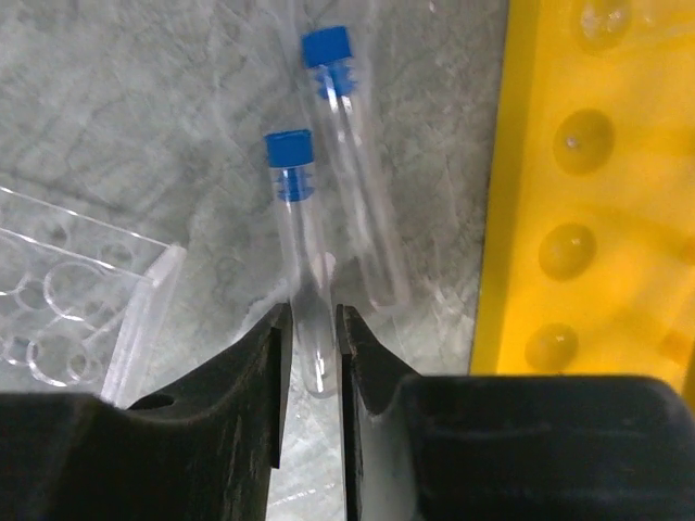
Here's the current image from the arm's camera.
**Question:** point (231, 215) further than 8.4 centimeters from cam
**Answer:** yes

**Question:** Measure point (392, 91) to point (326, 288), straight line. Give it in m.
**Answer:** 0.062 meters

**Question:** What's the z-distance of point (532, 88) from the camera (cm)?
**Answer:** 12.7 centimeters

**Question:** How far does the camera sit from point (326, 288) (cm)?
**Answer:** 15.0 centimeters

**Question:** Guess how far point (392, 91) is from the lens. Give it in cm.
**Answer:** 13.6 centimeters

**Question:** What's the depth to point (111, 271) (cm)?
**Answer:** 14.1 centimeters

